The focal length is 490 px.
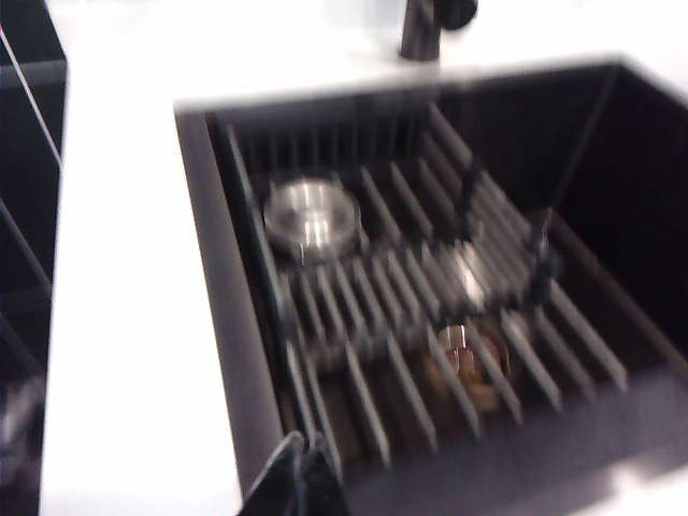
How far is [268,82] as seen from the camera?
0.473 metres

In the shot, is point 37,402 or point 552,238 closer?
point 552,238

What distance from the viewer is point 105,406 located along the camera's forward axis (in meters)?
0.245

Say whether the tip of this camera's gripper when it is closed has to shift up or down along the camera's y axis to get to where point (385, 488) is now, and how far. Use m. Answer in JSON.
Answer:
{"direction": "down", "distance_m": 0.065}

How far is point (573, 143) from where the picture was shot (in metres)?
0.603

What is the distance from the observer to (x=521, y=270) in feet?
1.217

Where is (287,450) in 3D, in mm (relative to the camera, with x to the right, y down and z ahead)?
(-12, 35, 89)

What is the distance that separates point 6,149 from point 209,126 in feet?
0.887

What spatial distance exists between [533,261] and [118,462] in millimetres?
287

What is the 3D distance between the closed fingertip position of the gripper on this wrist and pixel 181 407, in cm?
17.4

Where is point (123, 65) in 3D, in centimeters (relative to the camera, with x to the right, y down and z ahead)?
(-22.4, -18.9, 47.7)

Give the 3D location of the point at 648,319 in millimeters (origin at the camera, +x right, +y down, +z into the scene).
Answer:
(337, 69, 559)

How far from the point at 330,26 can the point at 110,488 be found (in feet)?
1.612

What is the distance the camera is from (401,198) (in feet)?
1.638

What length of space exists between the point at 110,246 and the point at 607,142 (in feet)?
1.762

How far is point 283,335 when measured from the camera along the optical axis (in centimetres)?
29.4

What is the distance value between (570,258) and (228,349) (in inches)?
19.76

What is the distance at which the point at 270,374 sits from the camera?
0.903ft

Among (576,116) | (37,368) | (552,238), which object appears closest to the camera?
(576,116)

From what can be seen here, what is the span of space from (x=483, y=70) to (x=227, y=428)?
0.439 meters

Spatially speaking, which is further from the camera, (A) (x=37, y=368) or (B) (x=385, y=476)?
(A) (x=37, y=368)

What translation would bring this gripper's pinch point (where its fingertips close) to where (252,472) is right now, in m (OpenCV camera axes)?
(-0.036, 0.059, 0.127)

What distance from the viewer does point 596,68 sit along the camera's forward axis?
1.750ft

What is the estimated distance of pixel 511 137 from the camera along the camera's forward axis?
562mm

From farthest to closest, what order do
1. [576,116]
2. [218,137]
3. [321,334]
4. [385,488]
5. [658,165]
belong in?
[576,116]
[658,165]
[218,137]
[321,334]
[385,488]

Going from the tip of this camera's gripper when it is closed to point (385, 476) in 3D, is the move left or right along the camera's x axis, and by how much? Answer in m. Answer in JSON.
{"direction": "right", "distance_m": 0.024}
